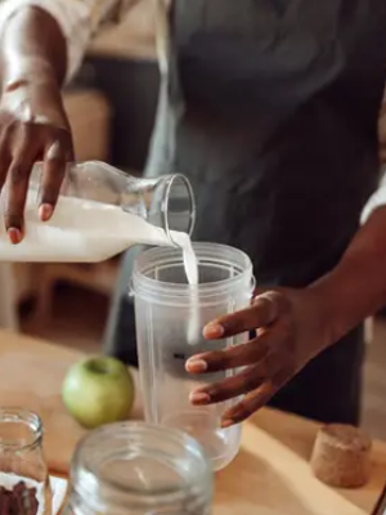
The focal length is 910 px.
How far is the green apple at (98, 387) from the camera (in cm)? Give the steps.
Edge pixels: (61, 391), (134, 391)
Physical size ~ 9.1 cm
Apparent size = 134 - 61 = 73 px
Depth = focal length * physical size / apparent size = 910 * 9.1 / 73 = 113.4 cm
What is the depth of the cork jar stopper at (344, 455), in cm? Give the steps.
Edge pixels: (340, 423), (340, 487)
Physical size ~ 7.3 cm
Apparent size = 487 - 423 = 64 px
Depth = focal length * physical size / apparent size = 910 * 7.3 / 64 = 103.8 cm
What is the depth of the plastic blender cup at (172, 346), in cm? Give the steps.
Edge pixels: (237, 248), (215, 471)
Physical size ~ 23.7 cm
Apparent size = sqrt((237 - 215)**2 + (471 - 248)**2) = 224 px
Depth = focal length * physical size / apparent size = 910 * 23.7 / 224 = 96.3 cm
